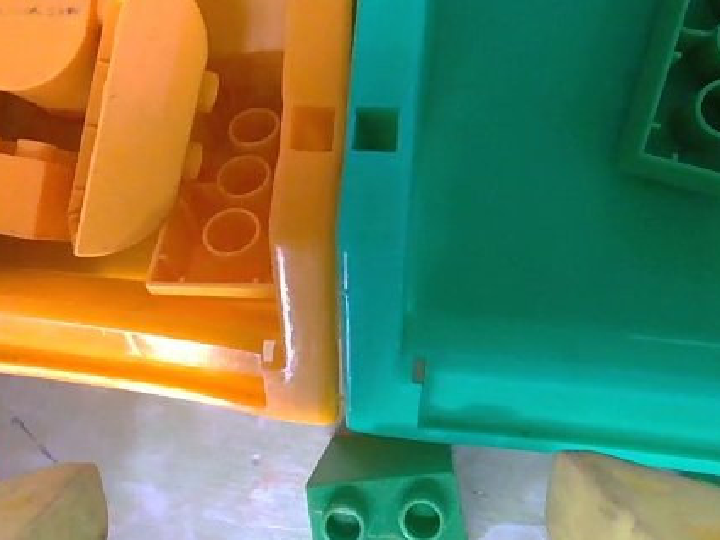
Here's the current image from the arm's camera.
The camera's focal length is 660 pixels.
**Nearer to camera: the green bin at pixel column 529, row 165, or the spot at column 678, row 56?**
the spot at column 678, row 56

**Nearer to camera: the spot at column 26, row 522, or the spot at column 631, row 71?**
the spot at column 26, row 522

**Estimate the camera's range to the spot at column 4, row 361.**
about 152 mm

